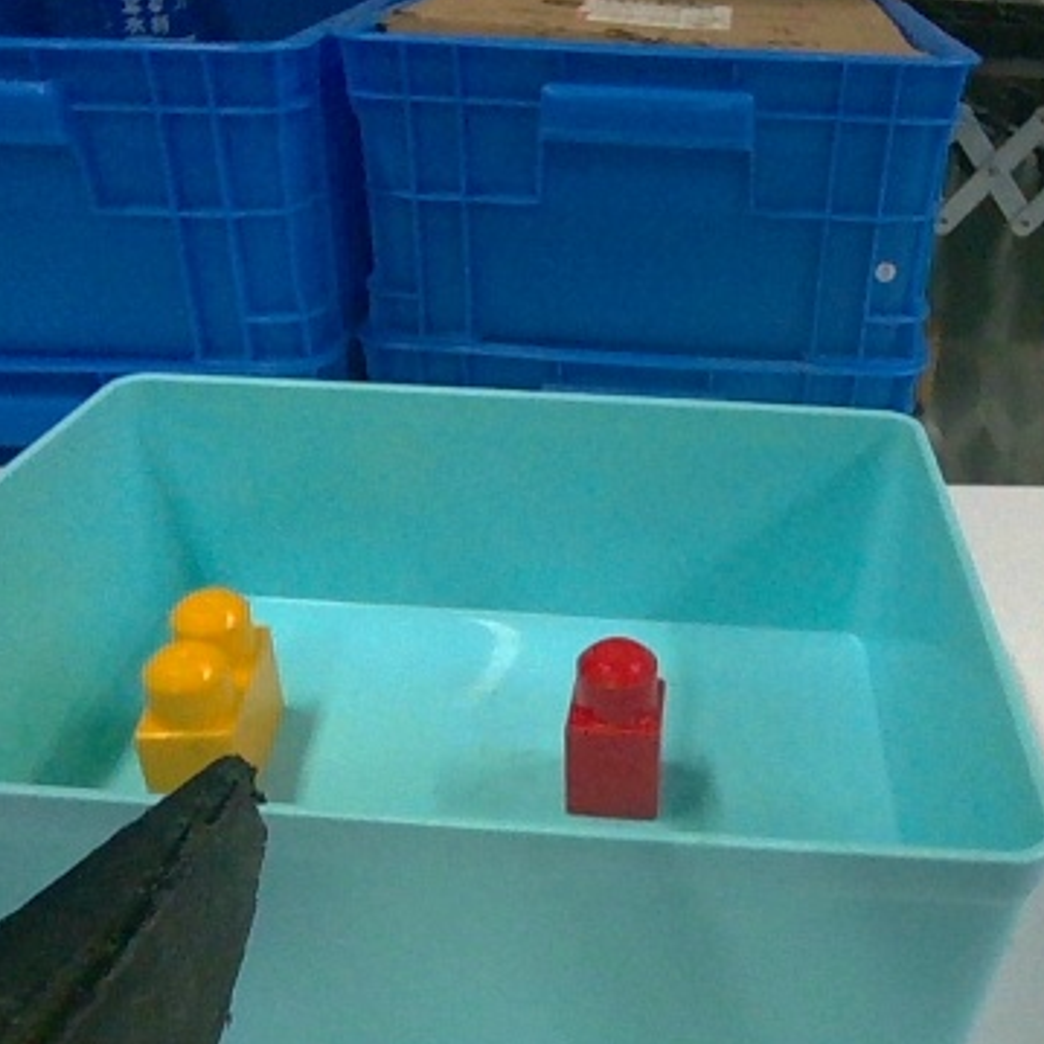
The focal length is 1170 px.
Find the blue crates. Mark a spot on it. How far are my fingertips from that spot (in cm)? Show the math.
Where the fingertips would meet: pixel (752, 806), depth ~ 10.1 cm
Blue crates: pixel (638, 178), depth ~ 58.6 cm
Ahead = object depth - fingertip depth = 58.6 - 10.1 = 48.5 cm
Right of the fingertips ~ -1.4 cm
Down from the fingertips ~ -20.5 cm
Straight-line distance = sqrt(ahead**2 + right**2 + down**2) = sqrt(48.5**2 + (-1.4)**2 + (-20.5)**2) = 52.7 cm
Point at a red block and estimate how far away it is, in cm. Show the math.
Pixel: (615, 734)
Edge pixels: (565, 728), (661, 728)
Size in pixels = 661 - 565 = 96 px
True size ~ 3.0 cm
Distance = focal length * true size / size in pixels = 1170 * 3.0 / 96 = 36.6 cm
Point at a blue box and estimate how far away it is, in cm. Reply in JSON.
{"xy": [452, 934], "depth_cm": 26.3}
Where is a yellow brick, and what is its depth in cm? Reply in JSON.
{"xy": [207, 693], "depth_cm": 35.4}
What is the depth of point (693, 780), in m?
0.400
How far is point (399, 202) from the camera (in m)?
0.596
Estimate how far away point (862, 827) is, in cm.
38.3
